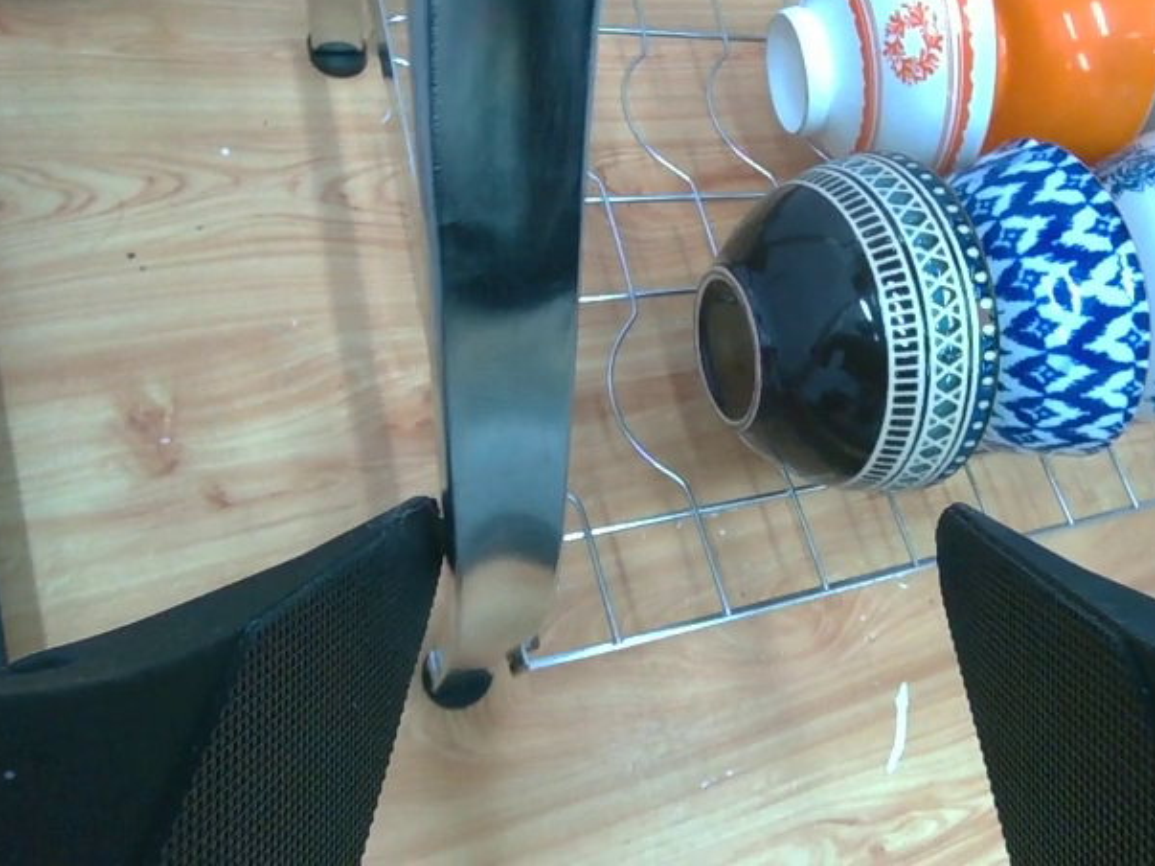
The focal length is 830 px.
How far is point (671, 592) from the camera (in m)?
0.31
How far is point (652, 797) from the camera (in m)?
0.28
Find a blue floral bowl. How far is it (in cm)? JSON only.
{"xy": [1067, 276], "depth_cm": 24.9}
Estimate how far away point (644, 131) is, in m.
0.39
